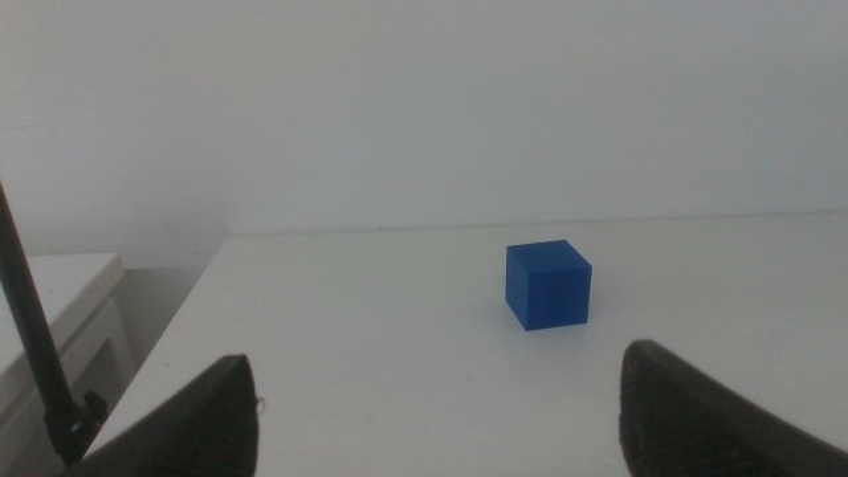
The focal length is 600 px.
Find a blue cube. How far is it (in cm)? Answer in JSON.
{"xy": [549, 284], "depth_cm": 44.9}
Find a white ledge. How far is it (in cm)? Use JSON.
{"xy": [60, 286], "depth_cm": 55.9}
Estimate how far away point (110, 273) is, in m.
0.61
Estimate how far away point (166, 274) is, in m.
0.67
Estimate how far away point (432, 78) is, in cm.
58.4
